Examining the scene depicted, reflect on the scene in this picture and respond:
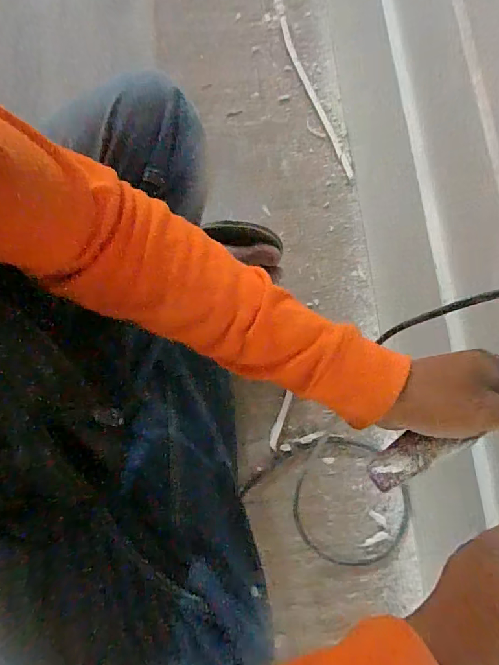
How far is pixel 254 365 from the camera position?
31.7 centimetres

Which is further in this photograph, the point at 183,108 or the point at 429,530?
the point at 429,530

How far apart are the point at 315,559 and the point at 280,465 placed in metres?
0.128

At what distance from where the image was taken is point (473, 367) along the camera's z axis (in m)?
0.295

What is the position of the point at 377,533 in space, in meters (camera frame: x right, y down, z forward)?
(0.174, 0.273, 0.567)

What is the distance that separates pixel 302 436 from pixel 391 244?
0.327m

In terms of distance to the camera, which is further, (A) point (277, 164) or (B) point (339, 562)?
(A) point (277, 164)

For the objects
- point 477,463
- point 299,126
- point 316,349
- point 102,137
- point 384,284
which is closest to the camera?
point 316,349

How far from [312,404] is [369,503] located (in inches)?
6.01

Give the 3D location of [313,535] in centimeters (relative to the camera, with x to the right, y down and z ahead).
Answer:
(8.7, 27.3, 56.4)

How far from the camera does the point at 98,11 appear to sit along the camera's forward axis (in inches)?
32.89

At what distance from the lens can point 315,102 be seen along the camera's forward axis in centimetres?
71.9

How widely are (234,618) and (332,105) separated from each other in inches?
29.33

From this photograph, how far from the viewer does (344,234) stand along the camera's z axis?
662 millimetres

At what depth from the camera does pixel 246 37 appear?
2.424 feet

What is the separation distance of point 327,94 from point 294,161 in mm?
148

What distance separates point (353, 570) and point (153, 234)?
509mm

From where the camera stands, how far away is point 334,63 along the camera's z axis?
74.1 centimetres

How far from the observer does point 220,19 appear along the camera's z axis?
0.742m

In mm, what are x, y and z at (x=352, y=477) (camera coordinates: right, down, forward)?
(142, 201, 580)

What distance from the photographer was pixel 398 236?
2.156 ft

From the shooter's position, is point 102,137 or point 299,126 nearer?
point 102,137

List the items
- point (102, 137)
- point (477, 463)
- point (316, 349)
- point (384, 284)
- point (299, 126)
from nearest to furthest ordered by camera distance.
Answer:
point (316, 349) < point (102, 137) < point (477, 463) < point (384, 284) < point (299, 126)
